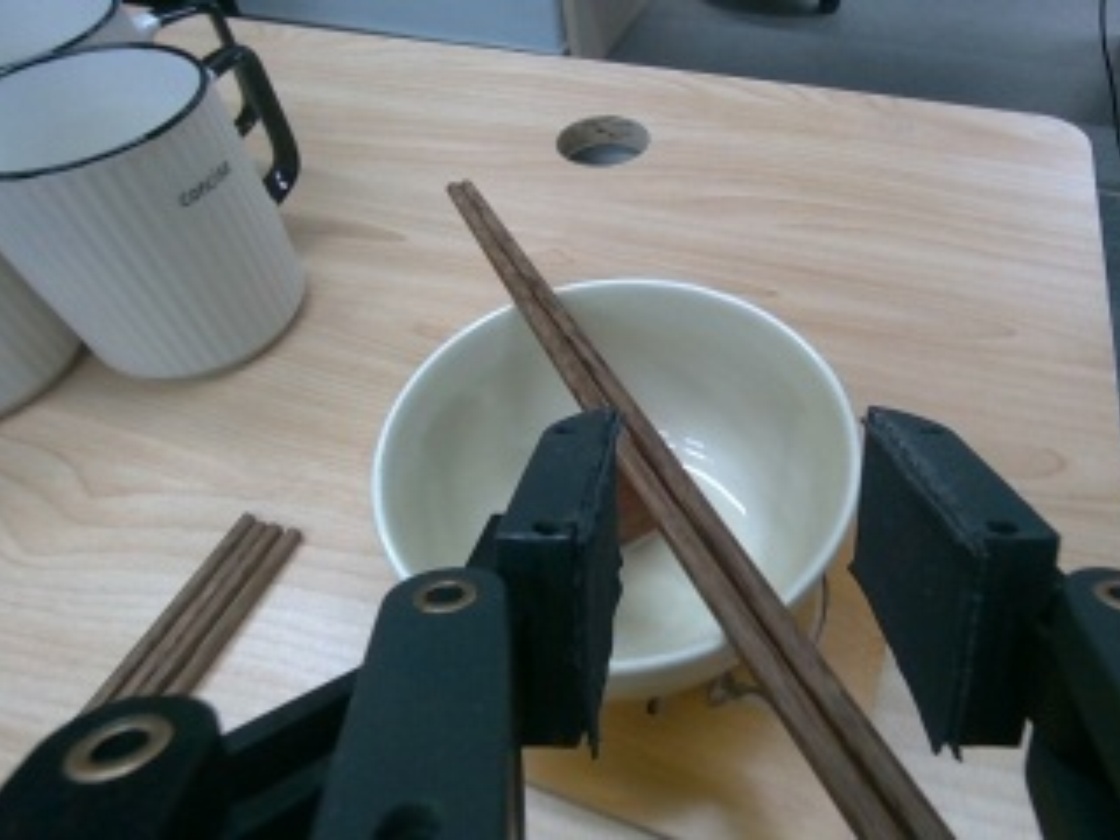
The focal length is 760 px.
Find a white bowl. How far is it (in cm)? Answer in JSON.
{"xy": [736, 393], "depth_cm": 23.4}
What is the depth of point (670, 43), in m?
1.699
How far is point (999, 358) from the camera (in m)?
0.298
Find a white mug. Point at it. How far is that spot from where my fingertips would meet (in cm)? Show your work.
Where the fingertips would meet: pixel (736, 464), depth ~ 11.2 cm
White mug: pixel (92, 162), depth ~ 22.8 cm
Forward = object depth - fingertip depth = 22.8 - 11.2 = 11.6 cm
Right of the fingertips ~ -18.5 cm
Down from the fingertips ~ -8.4 cm
Total distance = sqrt(forward**2 + right**2 + down**2) = sqrt(11.6**2 + (-18.5)**2 + (-8.4)**2) = 23.4 cm
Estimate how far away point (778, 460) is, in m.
0.226
